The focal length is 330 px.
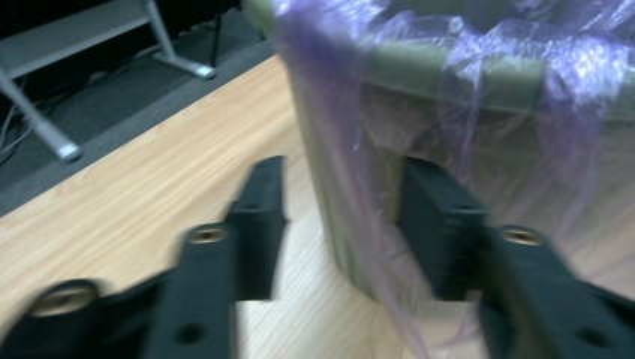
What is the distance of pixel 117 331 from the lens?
0.06m

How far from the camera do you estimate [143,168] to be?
13.88 inches

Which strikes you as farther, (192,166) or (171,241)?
(192,166)

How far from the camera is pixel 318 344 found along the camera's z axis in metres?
0.22

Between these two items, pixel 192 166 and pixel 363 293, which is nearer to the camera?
pixel 363 293

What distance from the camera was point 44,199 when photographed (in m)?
0.33

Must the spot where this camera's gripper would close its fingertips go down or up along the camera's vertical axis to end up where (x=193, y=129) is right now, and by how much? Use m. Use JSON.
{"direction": "up", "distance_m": 0.063}

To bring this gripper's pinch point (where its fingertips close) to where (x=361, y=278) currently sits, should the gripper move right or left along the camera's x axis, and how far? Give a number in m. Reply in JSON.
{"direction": "right", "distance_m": 0.021}

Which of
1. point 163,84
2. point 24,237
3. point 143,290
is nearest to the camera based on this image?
point 143,290

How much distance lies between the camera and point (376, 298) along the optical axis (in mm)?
229

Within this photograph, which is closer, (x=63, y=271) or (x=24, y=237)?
(x=63, y=271)

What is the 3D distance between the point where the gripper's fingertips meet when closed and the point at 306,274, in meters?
0.16

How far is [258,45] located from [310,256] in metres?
1.98

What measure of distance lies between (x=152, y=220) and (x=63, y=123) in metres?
1.68

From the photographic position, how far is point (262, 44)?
200.7cm

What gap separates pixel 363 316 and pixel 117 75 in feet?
6.96

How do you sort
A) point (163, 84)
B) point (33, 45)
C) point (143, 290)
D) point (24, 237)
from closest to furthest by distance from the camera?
point (143, 290)
point (24, 237)
point (33, 45)
point (163, 84)

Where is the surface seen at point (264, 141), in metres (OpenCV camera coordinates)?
(-0.060, -0.044, 0.370)

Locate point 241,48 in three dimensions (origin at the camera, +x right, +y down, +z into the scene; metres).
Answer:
(-0.461, -0.801, 1.979)

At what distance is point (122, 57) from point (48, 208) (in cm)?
194.9

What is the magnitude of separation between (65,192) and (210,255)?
1.178 feet

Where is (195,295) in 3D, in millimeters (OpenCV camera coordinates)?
(-21, 20, 56)

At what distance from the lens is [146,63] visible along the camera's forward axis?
6.312ft

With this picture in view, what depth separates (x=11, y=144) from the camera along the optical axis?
4.777 ft

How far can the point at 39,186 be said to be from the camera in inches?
50.14

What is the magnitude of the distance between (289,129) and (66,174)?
1355mm

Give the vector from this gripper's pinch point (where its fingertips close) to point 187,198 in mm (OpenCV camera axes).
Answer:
(-136, 16, 206)
